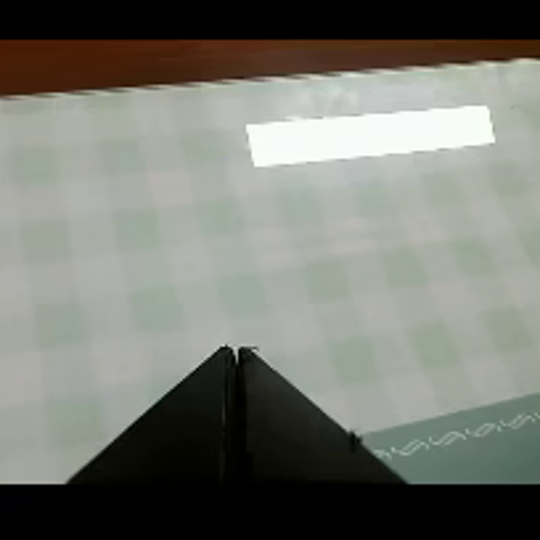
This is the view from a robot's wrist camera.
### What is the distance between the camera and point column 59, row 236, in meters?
0.536

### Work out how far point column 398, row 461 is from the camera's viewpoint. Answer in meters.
0.511

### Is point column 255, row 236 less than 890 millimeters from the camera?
Yes.

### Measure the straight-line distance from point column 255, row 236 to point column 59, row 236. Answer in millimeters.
171

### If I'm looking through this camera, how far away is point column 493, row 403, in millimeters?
551

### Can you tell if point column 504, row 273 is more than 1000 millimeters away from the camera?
No.

